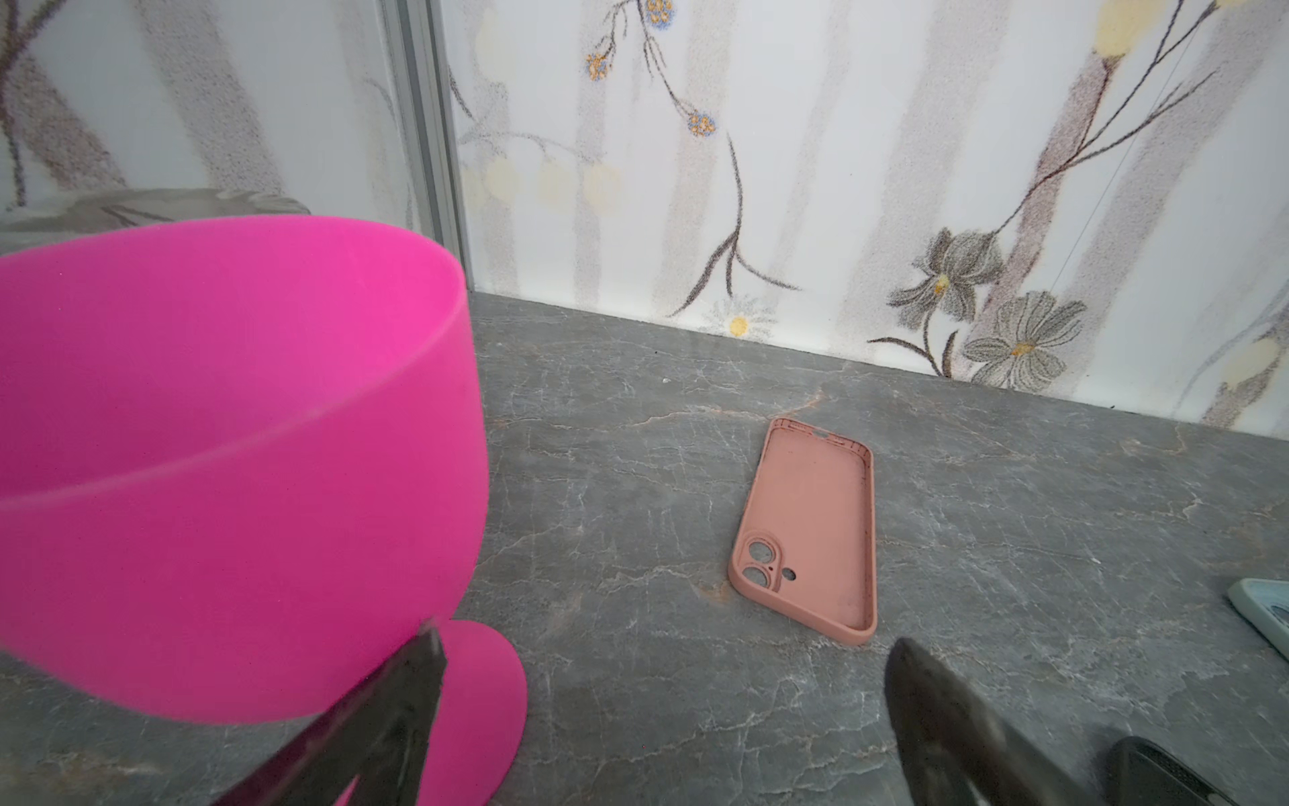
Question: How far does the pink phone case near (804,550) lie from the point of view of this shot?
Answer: roughly 10.1 inches

